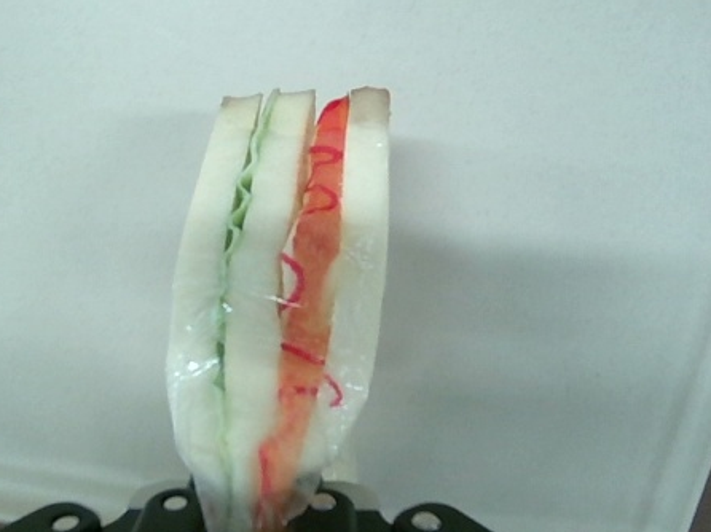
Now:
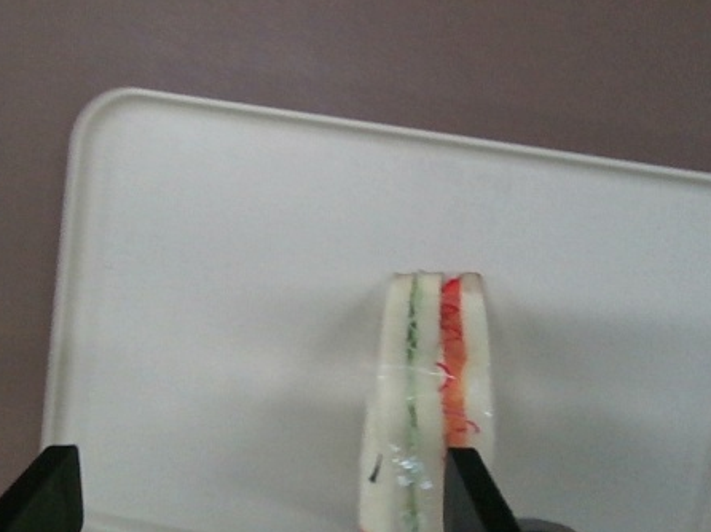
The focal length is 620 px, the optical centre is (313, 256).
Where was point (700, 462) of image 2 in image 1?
[679, 361]
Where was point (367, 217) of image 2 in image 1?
[228, 0]
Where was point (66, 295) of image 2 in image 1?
out of view
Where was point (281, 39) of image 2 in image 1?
out of view
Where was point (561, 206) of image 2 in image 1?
out of view
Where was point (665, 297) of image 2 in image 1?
[652, 130]
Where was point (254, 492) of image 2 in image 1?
[75, 411]
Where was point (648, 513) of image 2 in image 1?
[606, 429]
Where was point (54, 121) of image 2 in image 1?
out of view
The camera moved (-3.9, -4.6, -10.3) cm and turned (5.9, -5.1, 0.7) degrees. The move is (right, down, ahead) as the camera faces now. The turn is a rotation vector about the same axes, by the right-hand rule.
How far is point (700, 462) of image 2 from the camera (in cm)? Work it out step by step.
Same point in image 1: (679, 361)
Lens distortion: small
Corrected for the turn = (679, 361) rotated by (-5.9, 5.1, -0.7) degrees = (770, 431)
Parallax in x = 770 - 700 = 70 px
Pixels from centre = 770 - 313 = 457 px
Depth = (focal length * move right - pixels from centre * move ahead) / parallax = (620 * (-3.9) - 457 * (-10.3)) / 70 = (-2418 - (-4707.1)) / 70 = 2289.1 / 70 = 32.7 cm
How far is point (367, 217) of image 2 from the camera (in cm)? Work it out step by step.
Same point in image 1: (228, 0)
Lens distortion: small
Corrected for the turn = (228, 0) rotated by (-5.9, 5.1, -0.7) degrees = (283, 74)
Parallax in y = 74 - 217 = -143 px
Pixels from centre = 74 - 256 = -182 px
Depth = (focal length * move down - pixels from centre * move ahead) / parallax = (620 * (-4.6) - (-182) * (-10.3)) / (-143) = (-2852 - 1874.6) / (-143) = -4726.6 / (-143) = 33.1 cm
